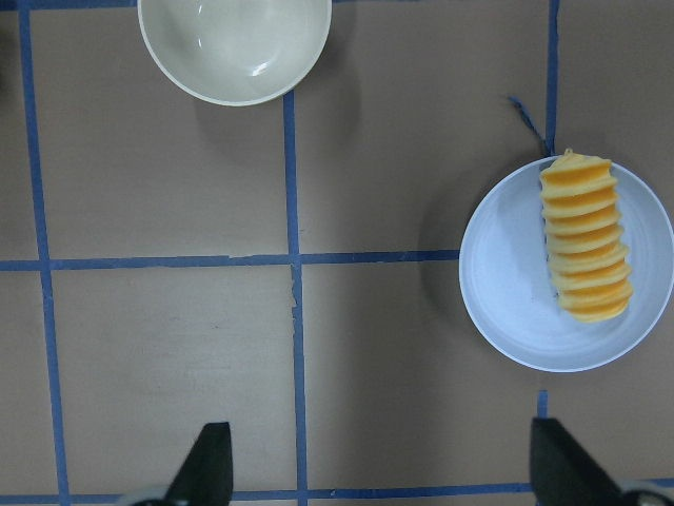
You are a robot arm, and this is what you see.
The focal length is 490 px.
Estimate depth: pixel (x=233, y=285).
46.9 cm

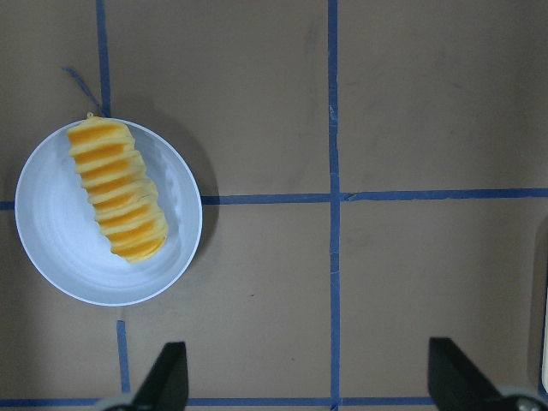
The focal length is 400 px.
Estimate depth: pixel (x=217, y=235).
44.3 cm

